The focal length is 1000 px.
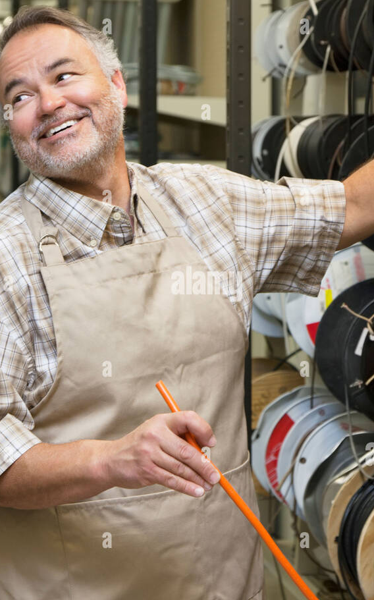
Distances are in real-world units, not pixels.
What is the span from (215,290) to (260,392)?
1.44 meters

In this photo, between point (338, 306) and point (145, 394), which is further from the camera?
point (338, 306)

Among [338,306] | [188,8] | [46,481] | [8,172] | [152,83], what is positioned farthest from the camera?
[8,172]

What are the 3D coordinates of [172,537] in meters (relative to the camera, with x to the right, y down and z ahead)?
(-0.02, 0.39, 1.63)

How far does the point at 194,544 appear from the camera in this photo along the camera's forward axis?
1.65 metres

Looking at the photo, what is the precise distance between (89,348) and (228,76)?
89cm

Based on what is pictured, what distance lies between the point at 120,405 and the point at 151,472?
302 mm

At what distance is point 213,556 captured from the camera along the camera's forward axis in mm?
1669

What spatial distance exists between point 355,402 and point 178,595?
86 centimetres

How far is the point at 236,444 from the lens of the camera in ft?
5.66

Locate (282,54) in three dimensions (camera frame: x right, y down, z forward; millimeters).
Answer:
(294, -750, 3077)

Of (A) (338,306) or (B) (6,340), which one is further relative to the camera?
(A) (338,306)

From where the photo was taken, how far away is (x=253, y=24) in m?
3.91

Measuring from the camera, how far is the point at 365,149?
221cm

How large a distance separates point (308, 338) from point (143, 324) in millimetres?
1179

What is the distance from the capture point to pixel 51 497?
4.77 ft

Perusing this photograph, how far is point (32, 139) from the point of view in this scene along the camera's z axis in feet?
5.52

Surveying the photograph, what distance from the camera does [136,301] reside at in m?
1.62

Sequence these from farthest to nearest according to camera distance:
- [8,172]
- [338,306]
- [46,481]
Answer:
[8,172], [338,306], [46,481]

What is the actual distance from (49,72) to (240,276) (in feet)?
1.58

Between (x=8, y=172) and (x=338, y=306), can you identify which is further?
(x=8, y=172)

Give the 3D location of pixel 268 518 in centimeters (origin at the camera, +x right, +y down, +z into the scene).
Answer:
(28, 75, 341)

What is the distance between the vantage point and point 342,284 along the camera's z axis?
99.1 inches
